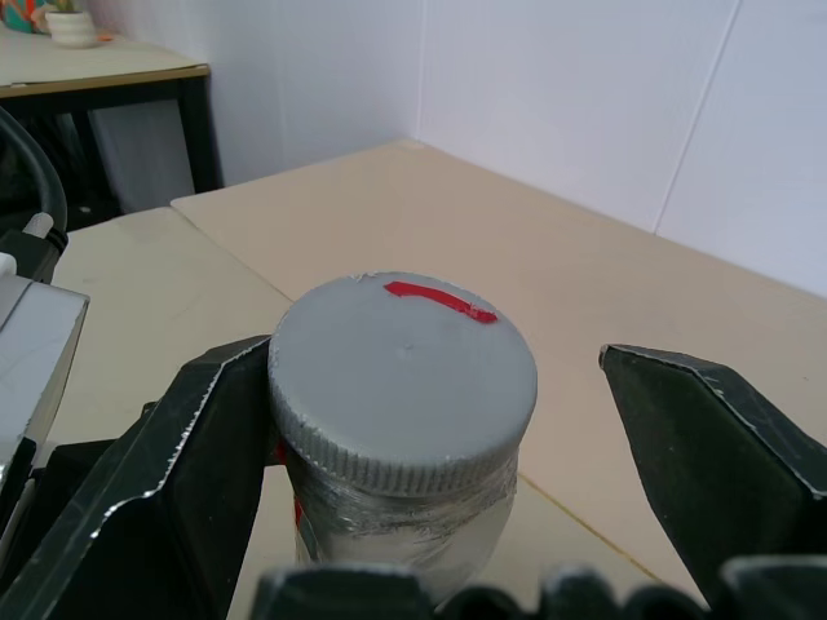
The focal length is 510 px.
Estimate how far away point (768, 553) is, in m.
0.061
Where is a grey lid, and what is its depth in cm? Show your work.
Position in the image: (406, 393)
Edge pixels: (270, 384), (535, 384)
Size in pixels = 535 − 270 = 265 px
True size ≈ 4.2 cm
Depth = focal length × true size ÷ size in pixels = 510 × 4.2 ÷ 265 = 8.1 cm
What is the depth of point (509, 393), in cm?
8.1
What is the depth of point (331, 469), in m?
0.069
